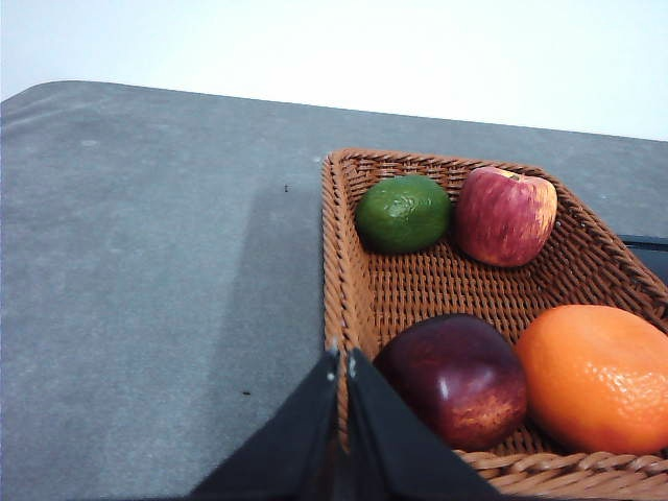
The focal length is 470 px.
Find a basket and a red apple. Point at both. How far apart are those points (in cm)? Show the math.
Basket: at (377, 294), depth ≈ 32.1 cm
Red apple: at (506, 209), depth ≈ 32.8 cm
Difference in the image plane ≈ 10.7 cm
Depth difference = 32.8 − 32.1 = 0.7 cm
Total distance = √(difference in the image plane² + depth difference²) = √(10.7² + 0.7²) = 10.7 cm
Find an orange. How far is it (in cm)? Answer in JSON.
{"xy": [595, 360], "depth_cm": 20.9}
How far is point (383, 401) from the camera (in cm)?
9.7
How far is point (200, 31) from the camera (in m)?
0.645
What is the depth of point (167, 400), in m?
0.246
